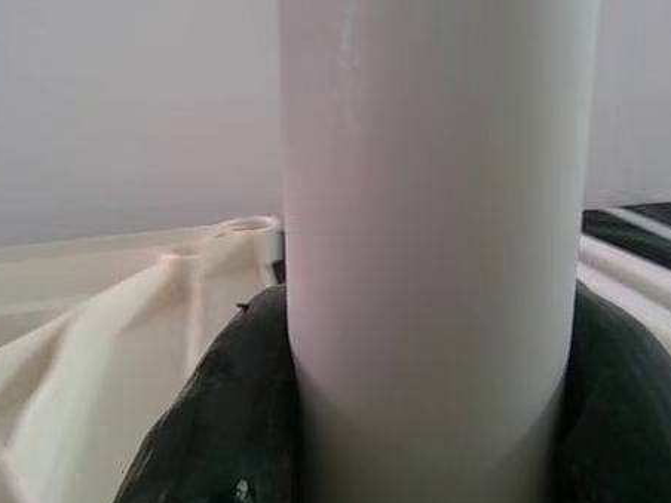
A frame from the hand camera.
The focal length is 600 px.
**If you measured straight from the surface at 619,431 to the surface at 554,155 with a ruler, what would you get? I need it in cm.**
roughly 2.8 centimetres

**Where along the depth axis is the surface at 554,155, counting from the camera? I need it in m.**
Close to 0.060 metres.

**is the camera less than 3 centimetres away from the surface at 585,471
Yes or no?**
no

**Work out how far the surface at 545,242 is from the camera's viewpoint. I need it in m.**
0.061 metres, roughly.

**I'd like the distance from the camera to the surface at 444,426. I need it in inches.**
Approximately 2.4 inches.

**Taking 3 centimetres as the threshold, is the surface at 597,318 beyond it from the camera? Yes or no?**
yes

